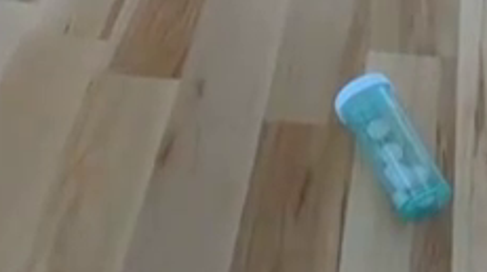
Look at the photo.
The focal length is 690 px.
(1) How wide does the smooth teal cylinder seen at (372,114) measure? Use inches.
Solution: Around 0.9 inches
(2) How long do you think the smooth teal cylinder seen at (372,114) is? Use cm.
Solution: Around 6.5 centimeters
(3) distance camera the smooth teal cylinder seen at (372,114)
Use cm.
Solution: Around 29.6 centimeters
